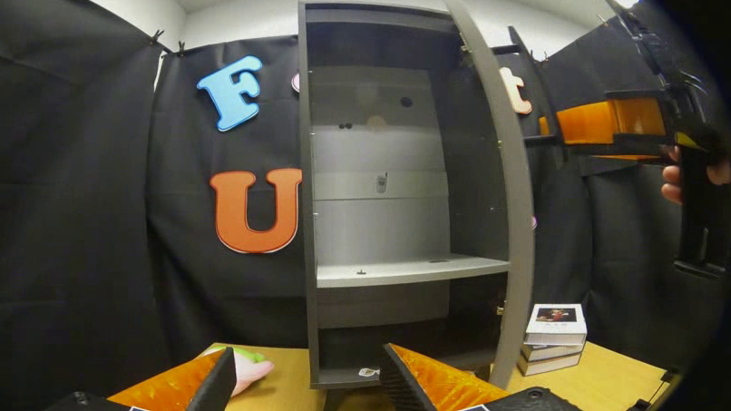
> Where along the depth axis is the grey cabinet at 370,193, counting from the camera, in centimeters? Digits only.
69.0
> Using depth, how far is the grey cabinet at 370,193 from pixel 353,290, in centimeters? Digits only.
26.4
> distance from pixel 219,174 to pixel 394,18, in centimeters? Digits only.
70.9
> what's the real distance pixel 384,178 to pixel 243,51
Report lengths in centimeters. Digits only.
81.6
